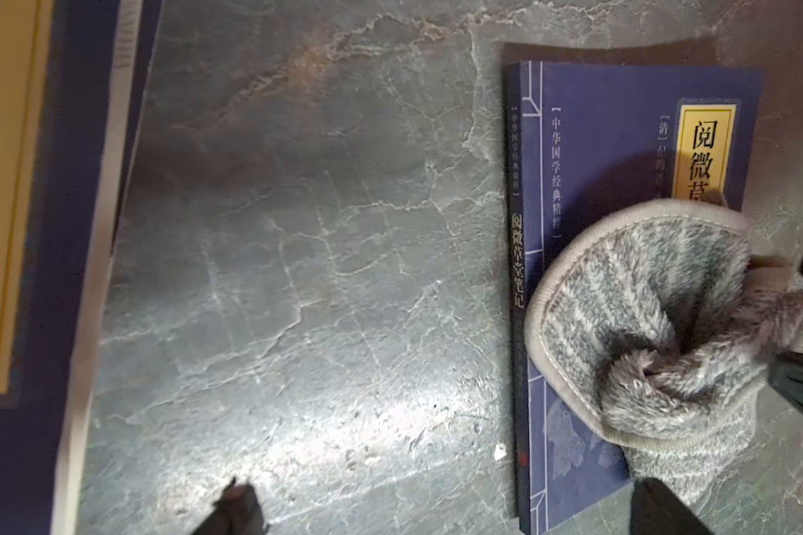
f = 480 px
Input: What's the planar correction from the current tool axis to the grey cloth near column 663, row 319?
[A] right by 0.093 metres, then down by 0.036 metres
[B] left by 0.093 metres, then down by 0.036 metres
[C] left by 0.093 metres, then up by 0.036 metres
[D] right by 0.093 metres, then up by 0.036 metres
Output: [A]
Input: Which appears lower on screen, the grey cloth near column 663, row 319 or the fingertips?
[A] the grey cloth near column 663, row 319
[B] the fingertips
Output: [B]
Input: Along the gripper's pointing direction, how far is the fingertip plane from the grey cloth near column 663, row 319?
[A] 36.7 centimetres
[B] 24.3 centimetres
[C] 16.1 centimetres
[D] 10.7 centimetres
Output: [D]
